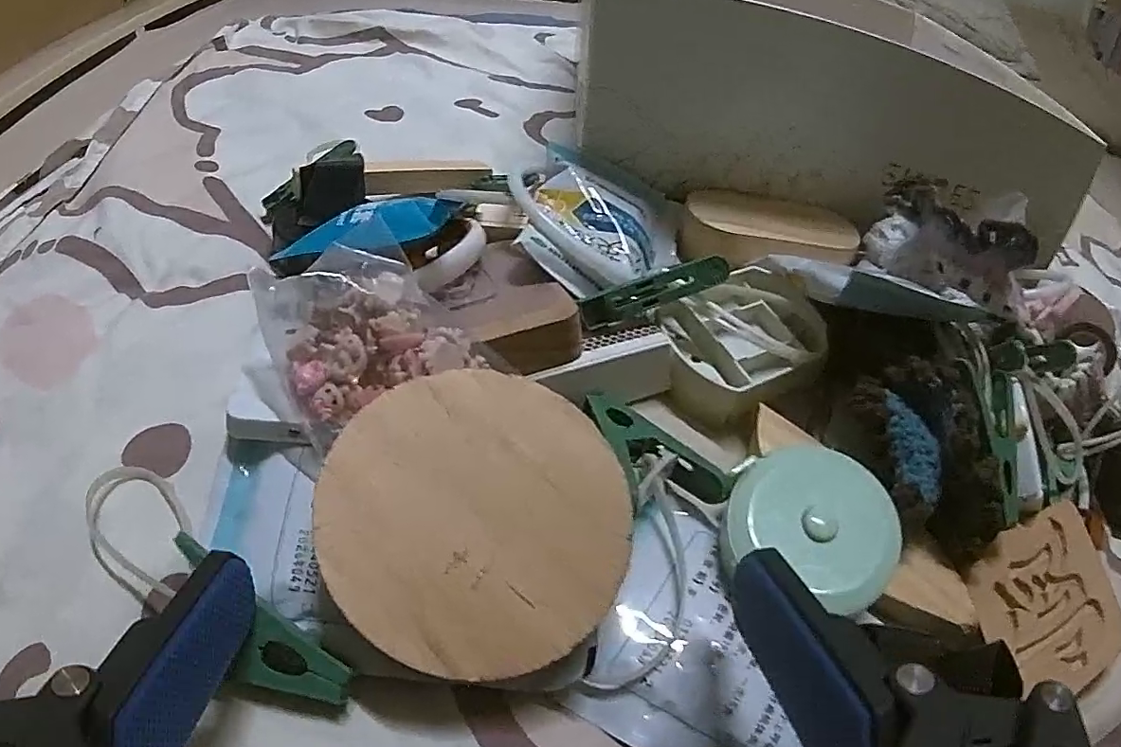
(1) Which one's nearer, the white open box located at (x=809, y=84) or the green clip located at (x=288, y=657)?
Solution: green clip
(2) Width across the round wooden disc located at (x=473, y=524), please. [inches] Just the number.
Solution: 2.6
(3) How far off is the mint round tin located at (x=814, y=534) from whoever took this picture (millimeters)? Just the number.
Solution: 121
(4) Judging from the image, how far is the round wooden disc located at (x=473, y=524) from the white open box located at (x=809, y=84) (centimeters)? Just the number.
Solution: 22.0
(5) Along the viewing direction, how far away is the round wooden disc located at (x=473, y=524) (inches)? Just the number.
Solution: 4.4
